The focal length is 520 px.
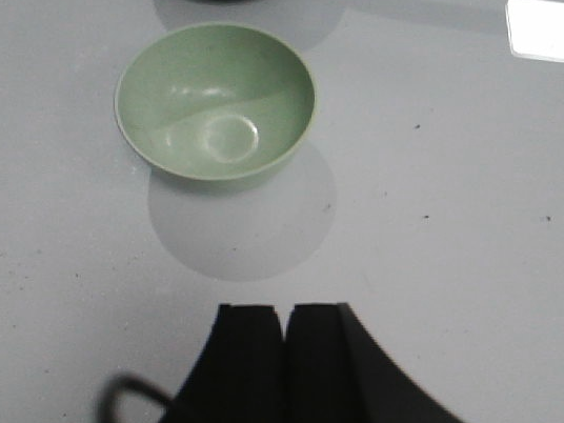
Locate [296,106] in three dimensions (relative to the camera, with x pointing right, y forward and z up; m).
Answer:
(0.010, 0.379, 0.077)

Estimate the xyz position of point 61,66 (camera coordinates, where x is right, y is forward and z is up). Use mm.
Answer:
(-180, 422, 118)

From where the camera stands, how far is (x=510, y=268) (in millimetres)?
362

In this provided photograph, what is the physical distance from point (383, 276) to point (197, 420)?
290 millimetres

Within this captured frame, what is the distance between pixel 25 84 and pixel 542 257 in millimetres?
410

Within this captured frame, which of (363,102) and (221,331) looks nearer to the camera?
(221,331)

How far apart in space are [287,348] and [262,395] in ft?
0.063

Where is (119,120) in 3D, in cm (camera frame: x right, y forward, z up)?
(-10.7, 33.8, 6.0)

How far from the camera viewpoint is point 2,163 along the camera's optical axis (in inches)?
14.87

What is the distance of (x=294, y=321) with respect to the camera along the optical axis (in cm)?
10.9

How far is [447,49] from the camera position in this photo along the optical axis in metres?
0.452

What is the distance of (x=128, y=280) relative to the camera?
0.344 metres

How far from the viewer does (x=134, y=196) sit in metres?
0.373

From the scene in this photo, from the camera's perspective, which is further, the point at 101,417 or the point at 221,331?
the point at 101,417

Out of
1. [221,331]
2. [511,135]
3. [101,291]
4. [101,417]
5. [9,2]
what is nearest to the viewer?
[221,331]

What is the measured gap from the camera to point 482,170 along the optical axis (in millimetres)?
397

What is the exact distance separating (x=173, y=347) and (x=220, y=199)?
0.109 metres

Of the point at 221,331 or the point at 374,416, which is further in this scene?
the point at 221,331

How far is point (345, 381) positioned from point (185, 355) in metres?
0.252

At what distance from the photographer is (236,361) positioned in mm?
91

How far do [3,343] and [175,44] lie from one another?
234 mm

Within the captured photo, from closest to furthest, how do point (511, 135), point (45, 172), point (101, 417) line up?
point (101, 417)
point (45, 172)
point (511, 135)

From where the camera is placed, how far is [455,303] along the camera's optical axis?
0.348 metres
